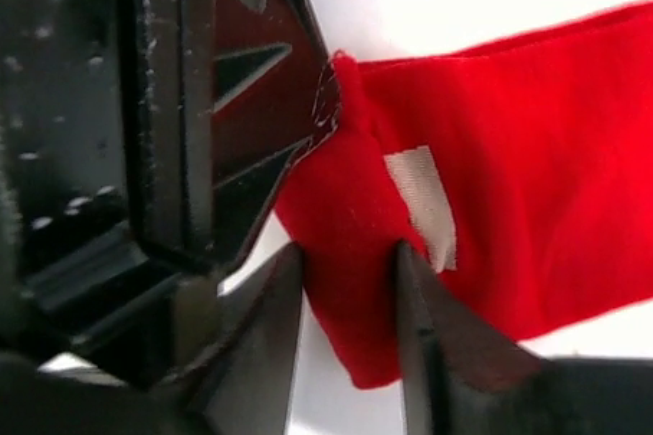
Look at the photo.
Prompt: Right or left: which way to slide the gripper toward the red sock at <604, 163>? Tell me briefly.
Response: Hmm, right.

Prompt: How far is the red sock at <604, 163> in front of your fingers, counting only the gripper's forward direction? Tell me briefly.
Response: About 20 millimetres.

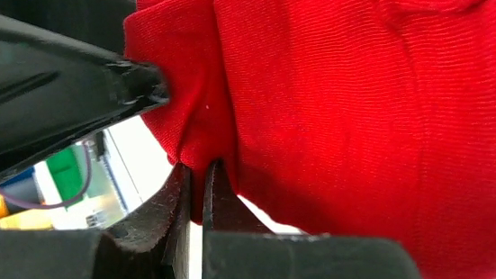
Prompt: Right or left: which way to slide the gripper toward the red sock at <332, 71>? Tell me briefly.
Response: Hmm, right.

